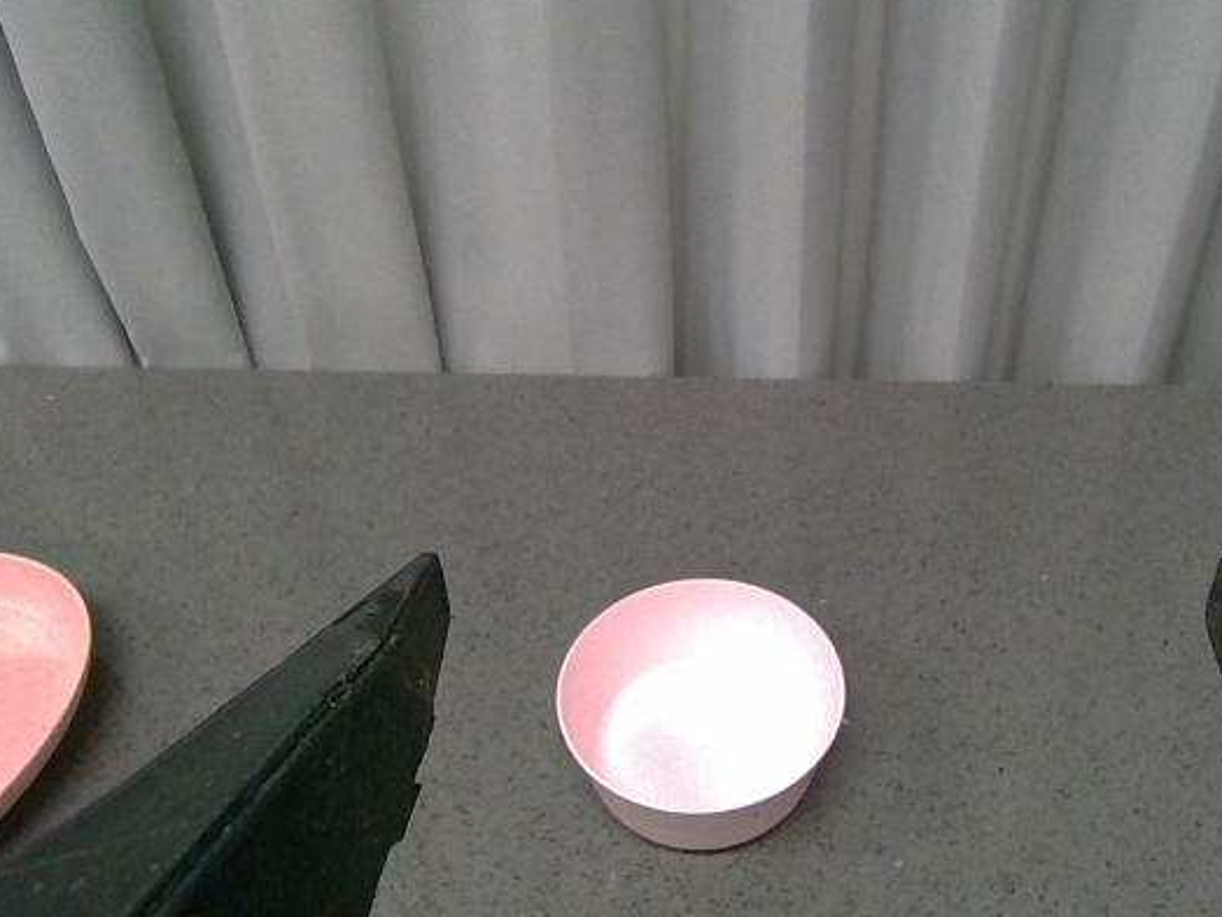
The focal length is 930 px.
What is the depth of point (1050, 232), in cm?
68.7
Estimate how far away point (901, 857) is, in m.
0.375
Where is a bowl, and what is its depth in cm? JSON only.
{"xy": [703, 710], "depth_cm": 43.5}
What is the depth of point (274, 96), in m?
0.568
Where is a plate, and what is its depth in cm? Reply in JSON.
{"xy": [22, 694], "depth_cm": 43.6}
